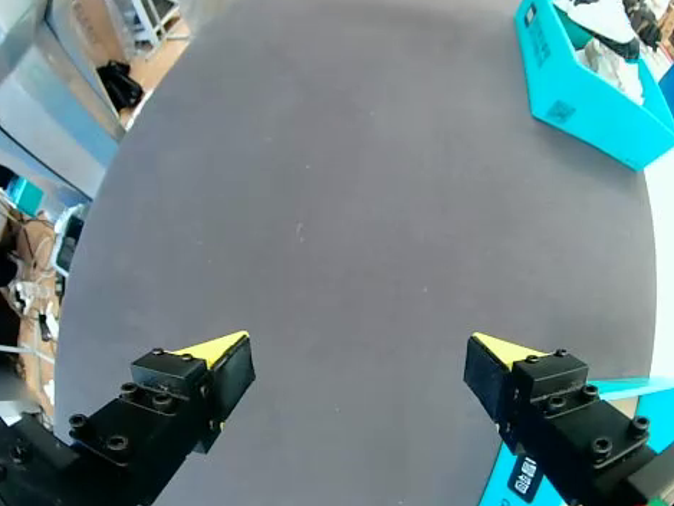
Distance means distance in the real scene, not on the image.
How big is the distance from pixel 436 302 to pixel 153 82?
1904mm

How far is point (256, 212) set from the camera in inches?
13.87

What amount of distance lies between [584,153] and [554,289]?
26.9 centimetres

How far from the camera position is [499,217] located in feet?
1.14

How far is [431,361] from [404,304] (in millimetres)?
73

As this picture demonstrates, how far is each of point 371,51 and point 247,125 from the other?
241 millimetres

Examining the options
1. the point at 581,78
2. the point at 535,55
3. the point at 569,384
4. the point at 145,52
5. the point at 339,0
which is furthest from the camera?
the point at 145,52

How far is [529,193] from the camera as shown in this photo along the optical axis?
356mm

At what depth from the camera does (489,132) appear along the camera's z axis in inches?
14.93

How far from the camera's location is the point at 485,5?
0.47 metres

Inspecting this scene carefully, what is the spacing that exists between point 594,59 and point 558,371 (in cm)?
71.6

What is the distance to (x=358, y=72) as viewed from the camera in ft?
1.33

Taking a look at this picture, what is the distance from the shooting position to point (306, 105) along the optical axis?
1.275ft

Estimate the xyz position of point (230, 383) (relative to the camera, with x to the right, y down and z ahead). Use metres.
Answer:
(-0.037, 0.045, 0.094)

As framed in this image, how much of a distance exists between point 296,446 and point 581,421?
1.051ft

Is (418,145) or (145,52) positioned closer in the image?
(418,145)

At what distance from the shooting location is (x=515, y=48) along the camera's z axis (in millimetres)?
434

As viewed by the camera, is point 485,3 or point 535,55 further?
point 485,3

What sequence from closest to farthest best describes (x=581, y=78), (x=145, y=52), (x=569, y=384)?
(x=569, y=384)
(x=581, y=78)
(x=145, y=52)

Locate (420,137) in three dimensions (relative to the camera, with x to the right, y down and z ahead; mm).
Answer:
(111, -155, 376)

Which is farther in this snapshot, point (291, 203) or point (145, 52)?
point (145, 52)

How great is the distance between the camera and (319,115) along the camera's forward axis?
1.260ft

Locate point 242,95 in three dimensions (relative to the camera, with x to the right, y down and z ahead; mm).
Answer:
(-147, -232, 396)
